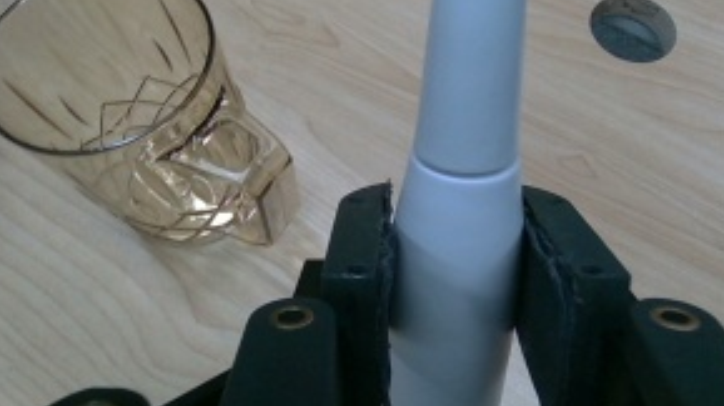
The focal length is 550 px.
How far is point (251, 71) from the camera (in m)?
0.296
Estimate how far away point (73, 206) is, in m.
0.263
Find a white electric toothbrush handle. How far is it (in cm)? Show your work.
Pixel: (459, 246)
Edge pixels: (402, 193), (520, 198)
Apparent span = √((520 − 402)² + (198 − 193)²) = 118 px
Actual span ≈ 1.9 cm
Distance = focal length × actual span ÷ apparent span = 550 × 1.9 ÷ 118 = 8.9 cm
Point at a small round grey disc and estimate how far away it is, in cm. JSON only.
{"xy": [632, 28], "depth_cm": 31.7}
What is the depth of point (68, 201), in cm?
26.4
